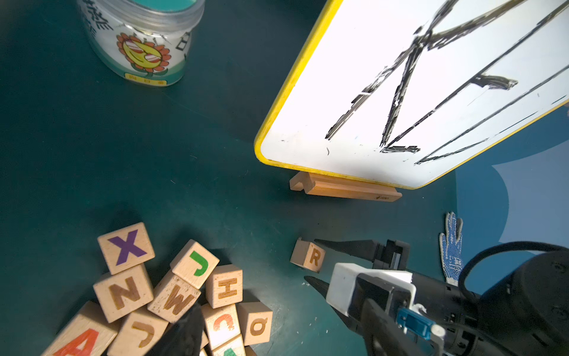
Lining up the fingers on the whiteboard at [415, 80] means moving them 10.8 cm right and 9.1 cm up.
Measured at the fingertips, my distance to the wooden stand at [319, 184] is 14.8 cm.
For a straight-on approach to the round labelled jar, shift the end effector 9.5 cm left and 11.7 cm up.
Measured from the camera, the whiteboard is 15.8 cm away.
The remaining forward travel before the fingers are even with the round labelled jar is 10.3 cm.
